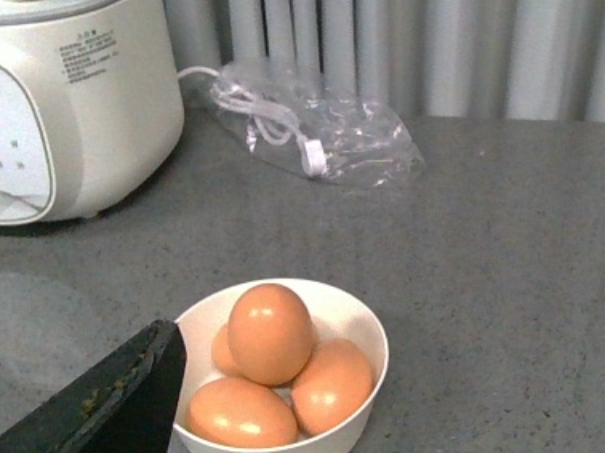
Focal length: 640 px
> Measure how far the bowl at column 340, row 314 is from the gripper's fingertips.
~10.7in
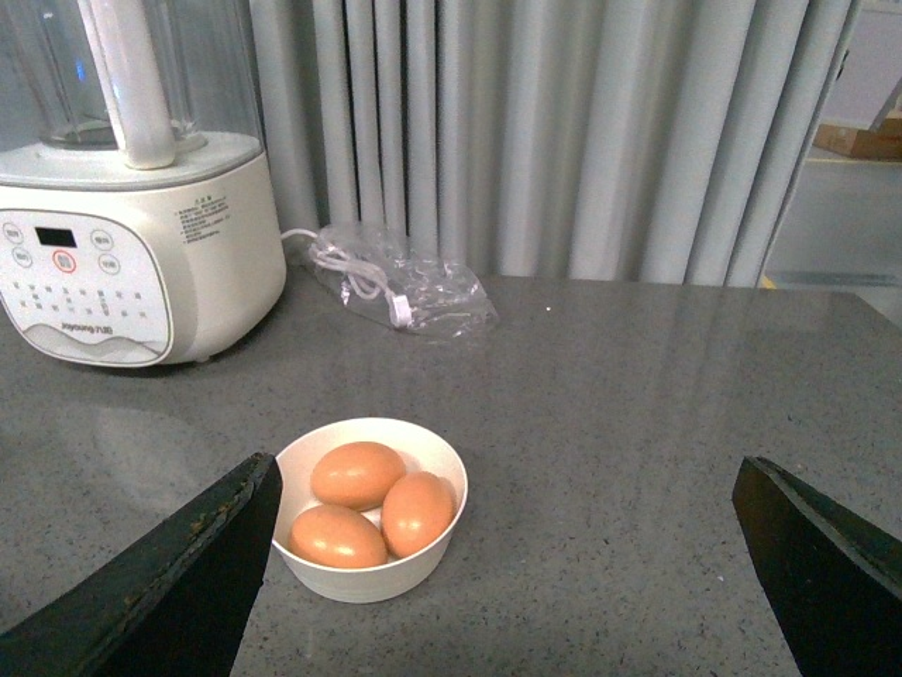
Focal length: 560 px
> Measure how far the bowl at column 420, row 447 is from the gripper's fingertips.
~10.7in
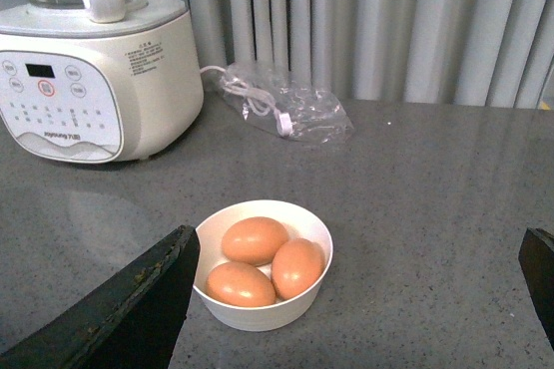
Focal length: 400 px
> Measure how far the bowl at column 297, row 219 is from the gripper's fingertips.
~10.6in
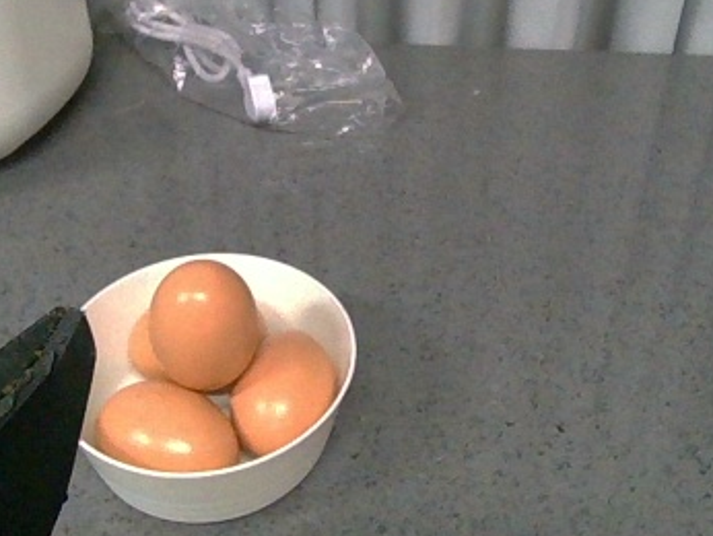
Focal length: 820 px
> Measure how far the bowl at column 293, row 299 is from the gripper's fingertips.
~10.7in
